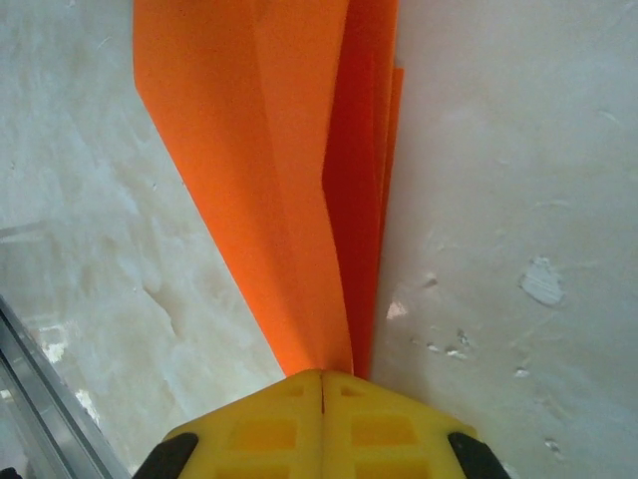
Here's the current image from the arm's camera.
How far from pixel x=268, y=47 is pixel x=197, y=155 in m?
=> 0.039
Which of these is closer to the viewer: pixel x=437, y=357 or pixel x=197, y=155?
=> pixel x=437, y=357
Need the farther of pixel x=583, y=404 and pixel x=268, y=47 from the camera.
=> pixel x=268, y=47
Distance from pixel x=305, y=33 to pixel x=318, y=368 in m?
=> 0.076
